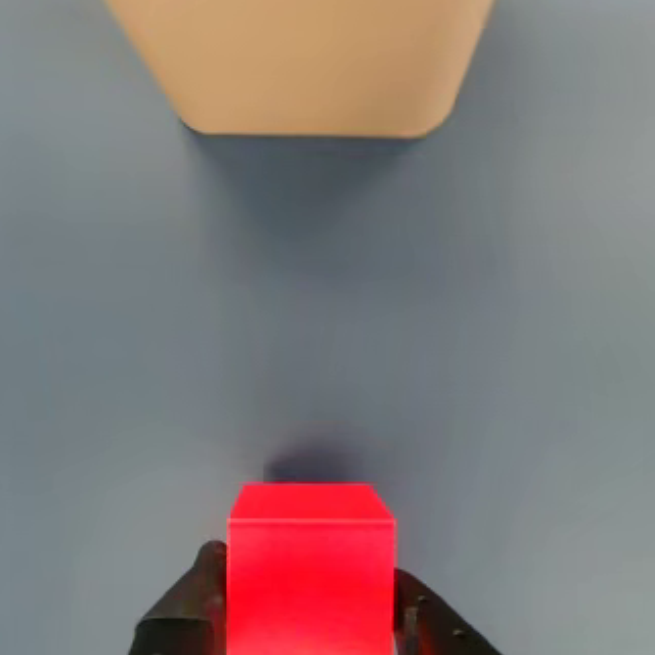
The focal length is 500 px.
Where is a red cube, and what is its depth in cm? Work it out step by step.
Pixel: (311, 545)
Edge pixels: (227, 583), (392, 583)
Span in the image = 392 − 227 = 165 px
Actual span ≈ 3.8 cm
Distance = focal length × actual span / span in the image = 500 × 3.8 / 165 = 11.5 cm
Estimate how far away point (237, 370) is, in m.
0.16
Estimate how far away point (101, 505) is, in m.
0.17
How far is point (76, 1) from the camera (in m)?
0.15
